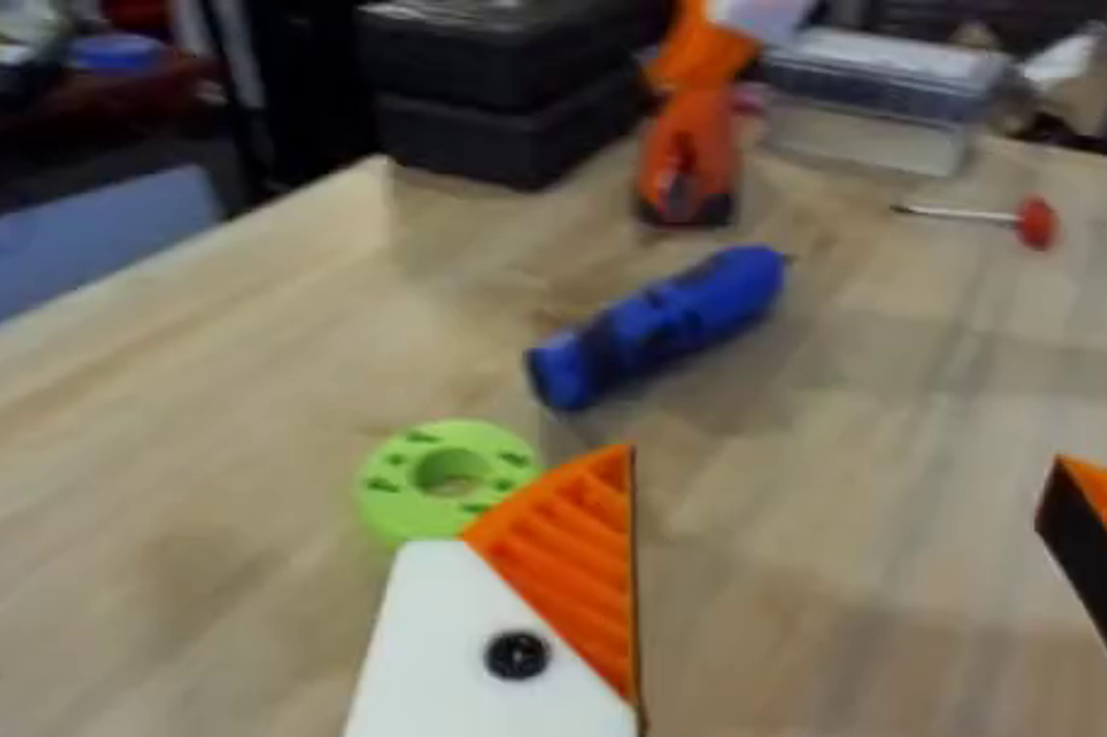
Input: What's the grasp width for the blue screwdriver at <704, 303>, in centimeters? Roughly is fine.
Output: 5 centimeters
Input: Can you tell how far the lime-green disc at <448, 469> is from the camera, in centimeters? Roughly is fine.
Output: 44 centimeters
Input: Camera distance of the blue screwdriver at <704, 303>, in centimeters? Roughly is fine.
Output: 53 centimeters
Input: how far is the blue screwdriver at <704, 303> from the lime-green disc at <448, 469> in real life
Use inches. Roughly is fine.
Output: 7 inches
